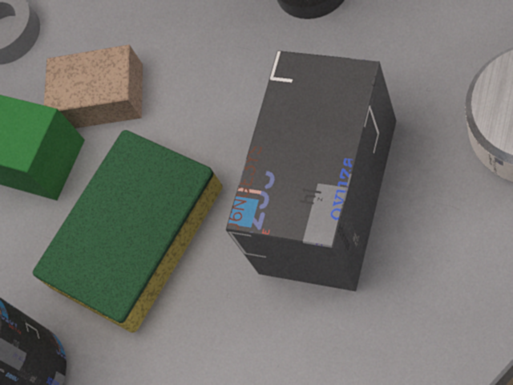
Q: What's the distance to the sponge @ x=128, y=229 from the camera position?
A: approximately 0.669 meters
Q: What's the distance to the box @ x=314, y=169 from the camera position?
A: approximately 0.596 meters
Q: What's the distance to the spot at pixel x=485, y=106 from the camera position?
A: approximately 0.633 meters
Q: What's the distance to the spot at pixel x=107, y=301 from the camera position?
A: approximately 0.652 meters
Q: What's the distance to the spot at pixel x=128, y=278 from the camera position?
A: approximately 0.655 meters
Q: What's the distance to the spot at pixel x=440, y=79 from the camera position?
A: approximately 0.688 meters
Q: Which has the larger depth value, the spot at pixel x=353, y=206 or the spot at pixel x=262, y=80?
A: the spot at pixel x=262, y=80
